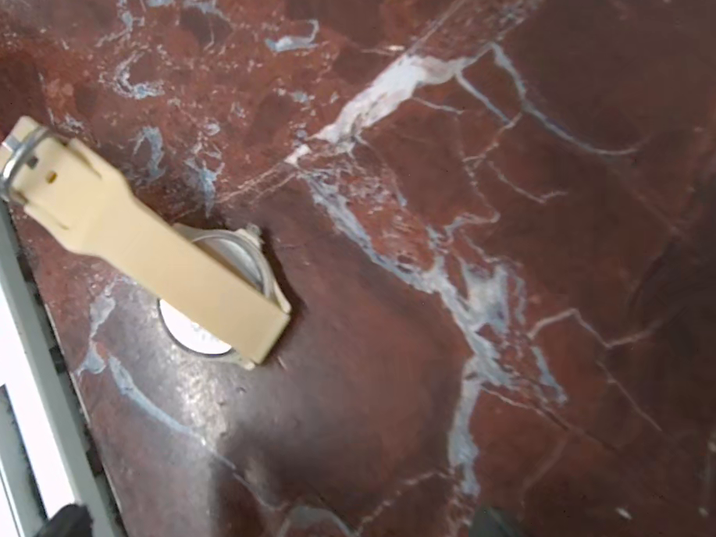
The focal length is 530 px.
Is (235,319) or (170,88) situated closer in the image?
(235,319)

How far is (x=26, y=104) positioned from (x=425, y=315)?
138 millimetres

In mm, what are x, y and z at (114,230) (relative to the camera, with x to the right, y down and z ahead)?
(-56, -8, 114)

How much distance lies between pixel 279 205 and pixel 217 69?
0.045m

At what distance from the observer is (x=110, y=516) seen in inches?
5.41

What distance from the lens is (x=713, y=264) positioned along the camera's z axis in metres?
0.136

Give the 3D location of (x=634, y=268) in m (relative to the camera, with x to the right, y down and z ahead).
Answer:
(0.063, -0.001, 0.137)

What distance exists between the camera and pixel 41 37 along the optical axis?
0.512 feet

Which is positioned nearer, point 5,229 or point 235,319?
point 235,319

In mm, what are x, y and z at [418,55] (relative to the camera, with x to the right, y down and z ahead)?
(16, -55, 147)

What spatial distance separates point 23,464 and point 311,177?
11.3cm

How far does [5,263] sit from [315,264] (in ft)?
0.317

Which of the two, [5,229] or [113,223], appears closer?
[113,223]

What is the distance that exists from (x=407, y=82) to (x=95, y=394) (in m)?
0.118

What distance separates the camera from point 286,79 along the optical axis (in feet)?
0.487

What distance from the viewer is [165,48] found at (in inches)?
6.00

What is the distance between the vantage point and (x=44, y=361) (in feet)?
0.472

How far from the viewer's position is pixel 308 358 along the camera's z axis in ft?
0.454

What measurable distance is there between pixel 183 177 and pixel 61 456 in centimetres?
7.9

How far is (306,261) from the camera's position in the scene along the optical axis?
14.1cm

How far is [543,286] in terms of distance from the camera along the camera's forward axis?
138 millimetres
